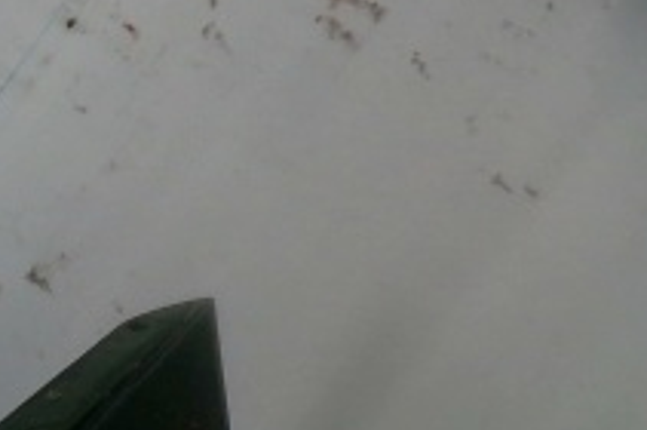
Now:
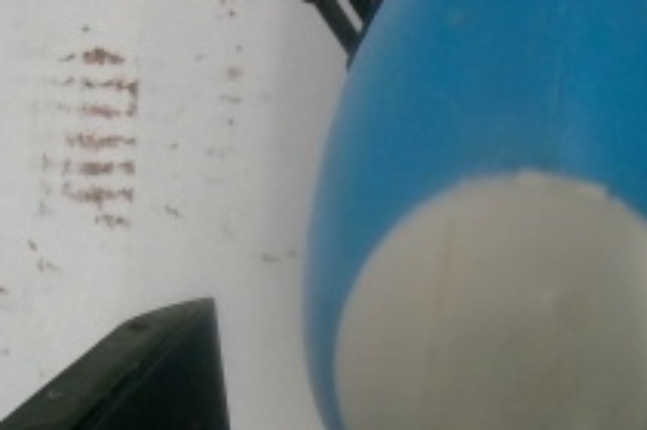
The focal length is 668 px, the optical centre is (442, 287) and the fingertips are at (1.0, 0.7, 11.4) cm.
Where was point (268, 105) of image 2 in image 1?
[601, 15]
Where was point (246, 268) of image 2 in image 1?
[466, 182]
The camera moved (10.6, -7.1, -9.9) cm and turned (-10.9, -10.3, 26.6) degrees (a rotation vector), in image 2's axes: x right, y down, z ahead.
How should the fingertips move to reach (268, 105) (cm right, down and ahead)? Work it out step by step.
Match in image 1: (601, 15)
Lens distortion: small
Corrected for the turn = (601, 15) rotated by (10.9, 10.3, -26.6) degrees = (559, -243)
Shift in y = -243 - 105 = -348 px
Pixels from centre = -243 - 287 = -530 px
Depth = (focal length * move down - pixels from centre * move ahead) / shift = (668 * (-7.1) - (-530) * (-9.9)) / (-348) = (-4742.8 - 5247) / (-348) = -9989.8 / (-348) = 28.7 cm
Right of the camera = (x - centre x) * depth / focal length = (268 - 442) * 28.7 / 668 = -7.5 cm
Down from the camera = (y - centre y) * depth / focal length = (105 - 287) * 28.7 / 668 = -7.8 cm
Offset = (right, down, depth) - fingertips = (-7.5, -7.8, 28.7) - (1.0, 0.7, 11.4) = (-8.5, -8.5, 17.3) cm
Between the fingers? no
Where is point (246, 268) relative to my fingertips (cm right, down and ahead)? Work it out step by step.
Match in image 1: (466, 182)
Lens distortion: small
Corrected for the turn = (466, 182) rotated by (10.9, 10.3, -26.6) degrees = (504, 19)
Shift in x = 504 - 246 = 258 px
Pixels from centre = 504 - 442 = 62 px
Depth = (focal length * move right - pixels from centre * move ahead) / shift = (668 * 10.6 - 62 * (-9.9)) / 258 = (7080.8 - (-613.8)) / 258 = 7694.6 / 258 = 29.8 cm
Right of the camera = (x - centre x) * depth / focal length = (246 - 442) * 29.8 / 668 = -8.7 cm
Down from the camera = (y - centre y) * depth / focal length = (268 - 287) * 29.8 / 668 = -0.8 cm
Offset = (right, down, depth) - fingertips = (-8.7, -0.8, 29.8) - (1.0, 0.7, 11.4) = (-9.7, -1.5, 18.4) cm
Between the fingers? no
